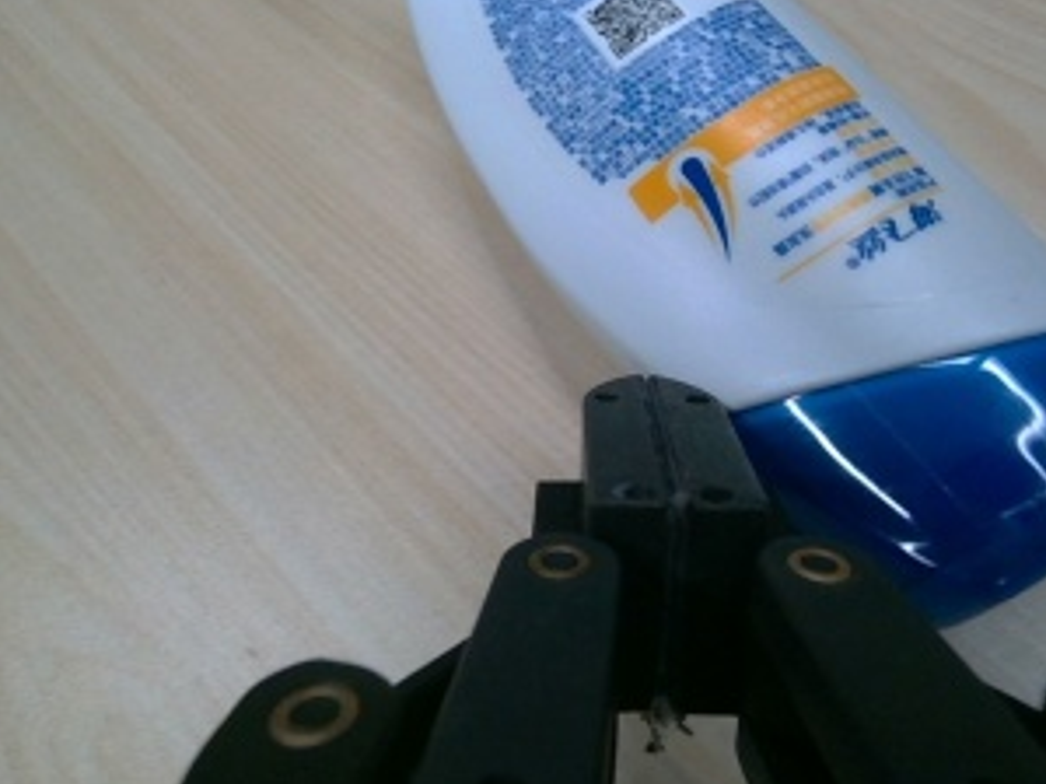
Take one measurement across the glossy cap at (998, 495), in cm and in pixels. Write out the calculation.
Physical size: about 3.1 cm
Edge pixels: (962, 356), (1023, 586)
Size in pixels = sqrt((1023 - 962)^2 + (586 - 356)^2) = 238 px
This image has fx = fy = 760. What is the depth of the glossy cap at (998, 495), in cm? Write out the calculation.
Distance = focal length * physical size / size in pixels = 760 * 3.1 / 238 = 9.9 cm
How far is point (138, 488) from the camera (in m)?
0.14
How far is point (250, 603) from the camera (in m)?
0.12
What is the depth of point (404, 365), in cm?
14.0
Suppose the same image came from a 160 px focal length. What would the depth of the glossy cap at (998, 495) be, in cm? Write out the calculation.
Distance = focal length * physical size / size in pixels = 160 * 3.1 / 238 = 2.1 cm
